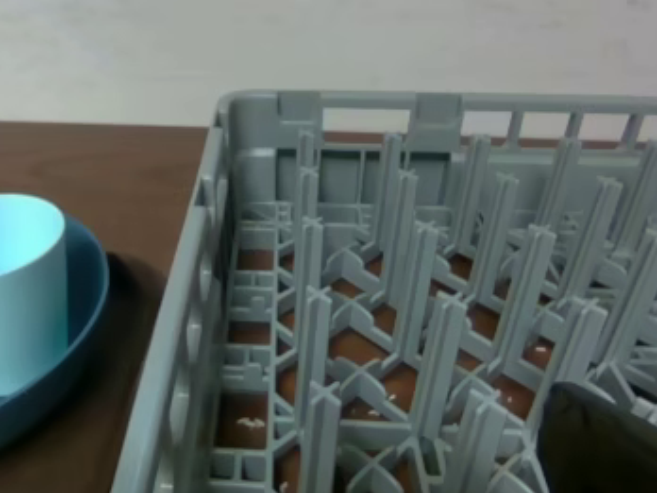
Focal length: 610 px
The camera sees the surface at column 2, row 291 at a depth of 24.7 cm.
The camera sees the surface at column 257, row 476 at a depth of 27.3 cm.
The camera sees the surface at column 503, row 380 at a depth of 33.2 cm.
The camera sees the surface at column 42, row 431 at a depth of 28.4 cm.
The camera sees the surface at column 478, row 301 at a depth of 37.2 cm.
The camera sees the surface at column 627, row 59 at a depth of 59.1 cm.
